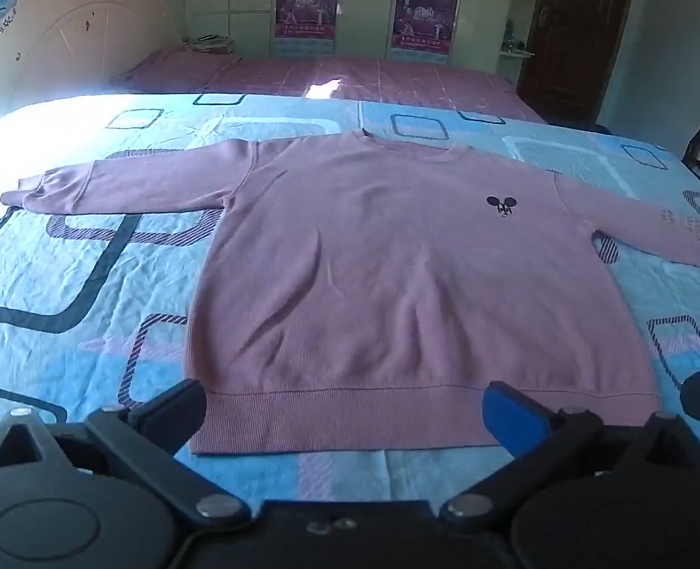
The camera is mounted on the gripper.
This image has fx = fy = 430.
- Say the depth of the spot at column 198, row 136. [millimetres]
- 662 millimetres
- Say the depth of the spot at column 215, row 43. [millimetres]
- 2337 millimetres
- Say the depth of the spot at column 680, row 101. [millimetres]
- 2097 millimetres
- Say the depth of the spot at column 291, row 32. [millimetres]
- 2365 millimetres
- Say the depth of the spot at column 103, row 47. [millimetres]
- 1386 millimetres
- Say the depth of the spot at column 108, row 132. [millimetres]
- 685 millimetres
